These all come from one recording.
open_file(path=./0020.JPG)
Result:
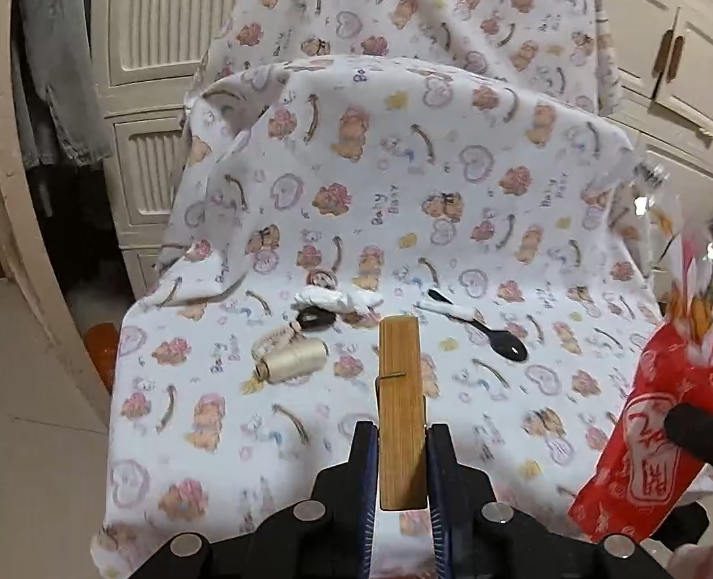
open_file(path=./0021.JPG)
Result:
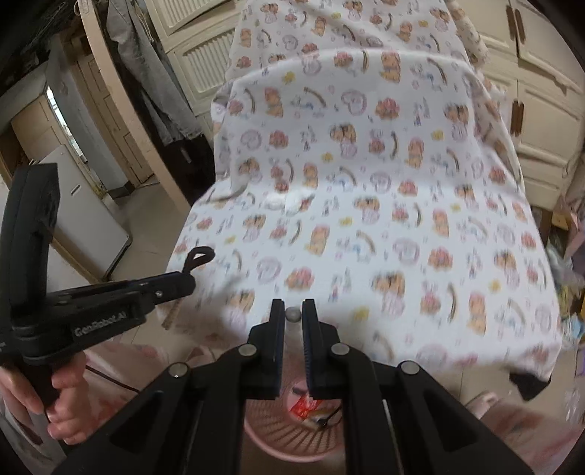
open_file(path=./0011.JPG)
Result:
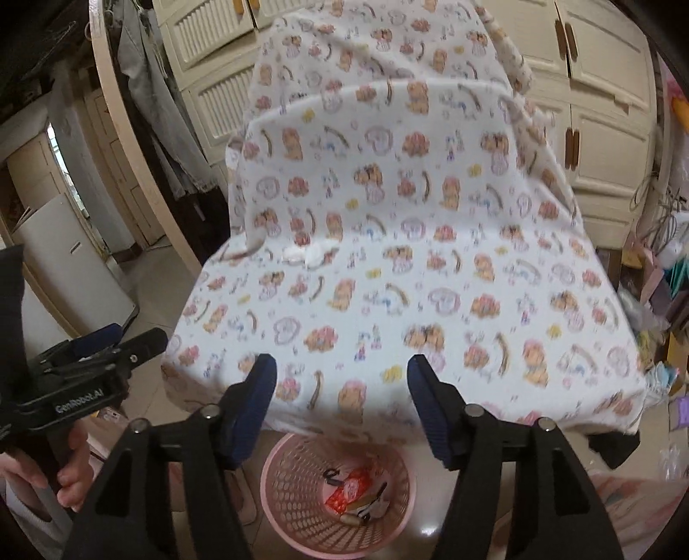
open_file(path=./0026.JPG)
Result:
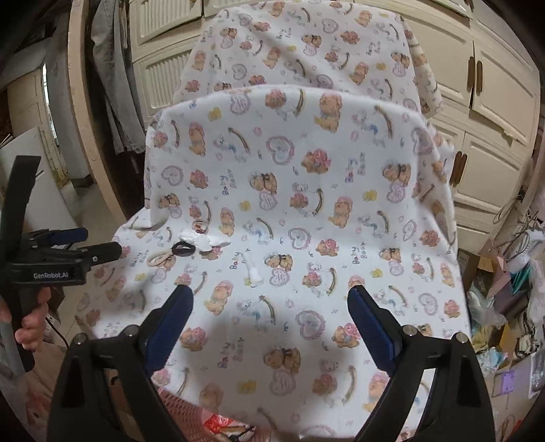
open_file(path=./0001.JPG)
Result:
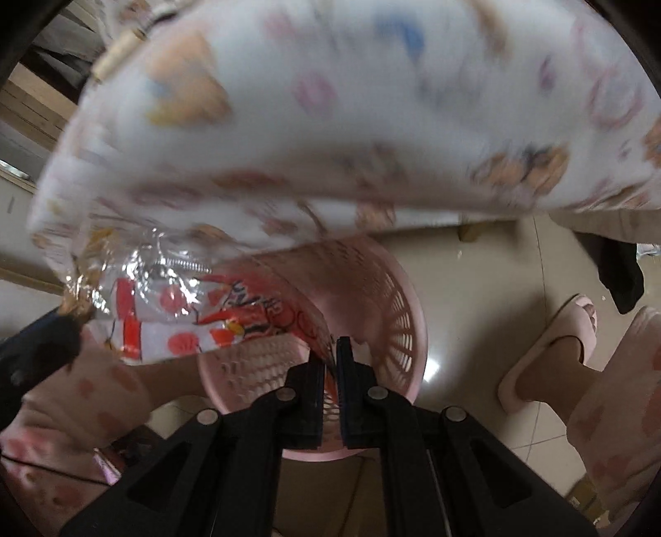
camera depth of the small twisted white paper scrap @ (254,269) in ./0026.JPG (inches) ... 10.5
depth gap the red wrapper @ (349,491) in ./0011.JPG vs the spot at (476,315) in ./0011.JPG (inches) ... 8.6
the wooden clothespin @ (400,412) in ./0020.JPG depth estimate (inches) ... 4.6
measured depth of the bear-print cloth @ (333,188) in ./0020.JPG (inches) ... 13.4
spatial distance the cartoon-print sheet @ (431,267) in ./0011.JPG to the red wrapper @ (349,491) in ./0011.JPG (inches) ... 19.5
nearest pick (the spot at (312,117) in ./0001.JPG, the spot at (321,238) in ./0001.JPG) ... spot at (312,117) in ./0001.JPG
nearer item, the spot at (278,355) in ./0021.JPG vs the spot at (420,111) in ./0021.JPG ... spot at (278,355) in ./0021.JPG
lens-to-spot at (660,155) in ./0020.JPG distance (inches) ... 24.5
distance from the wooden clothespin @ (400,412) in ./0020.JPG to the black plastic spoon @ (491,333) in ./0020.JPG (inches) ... 10.2
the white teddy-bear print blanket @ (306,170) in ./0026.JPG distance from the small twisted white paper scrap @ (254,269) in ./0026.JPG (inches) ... 5.5
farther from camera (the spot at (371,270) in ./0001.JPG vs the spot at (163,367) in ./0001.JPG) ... spot at (163,367) in ./0001.JPG
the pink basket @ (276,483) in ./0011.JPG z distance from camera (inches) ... 13.7
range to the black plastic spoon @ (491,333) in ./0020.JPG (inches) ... 13.8
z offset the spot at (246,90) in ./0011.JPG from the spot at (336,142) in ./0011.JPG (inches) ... 6.3
